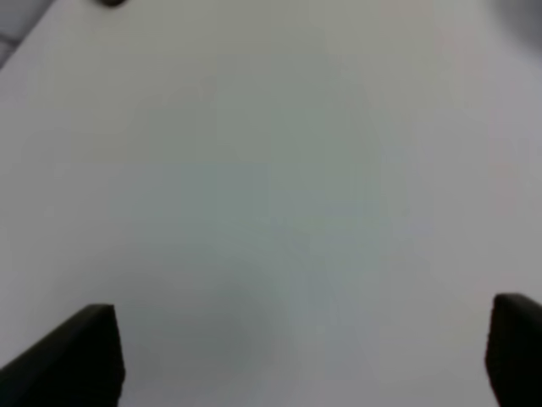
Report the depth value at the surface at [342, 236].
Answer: about 26.3 centimeters
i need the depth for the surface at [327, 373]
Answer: about 25.6 centimeters
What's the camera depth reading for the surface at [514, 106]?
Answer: about 25.6 centimeters
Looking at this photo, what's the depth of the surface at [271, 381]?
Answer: about 26.4 centimeters
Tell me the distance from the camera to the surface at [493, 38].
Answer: about 26.3 centimeters
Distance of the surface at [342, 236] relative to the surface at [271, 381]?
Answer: about 8.3 centimeters
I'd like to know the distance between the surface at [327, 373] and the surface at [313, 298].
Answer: about 3.7 centimeters
